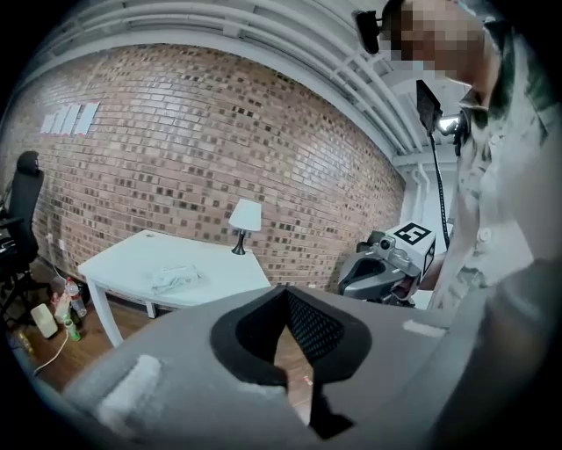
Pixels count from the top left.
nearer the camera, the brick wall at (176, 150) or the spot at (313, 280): brick wall at (176, 150)
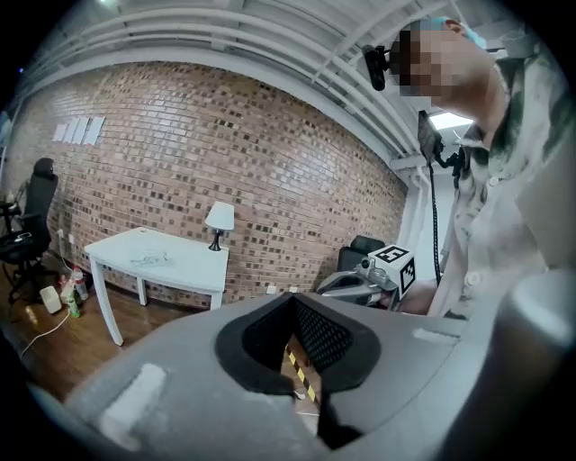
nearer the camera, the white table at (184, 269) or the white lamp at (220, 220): white table
